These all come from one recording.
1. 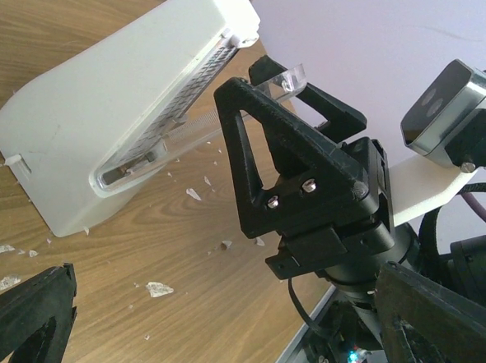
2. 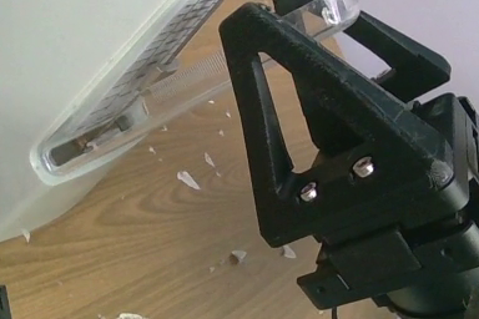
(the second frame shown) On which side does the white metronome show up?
left

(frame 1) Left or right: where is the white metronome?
left

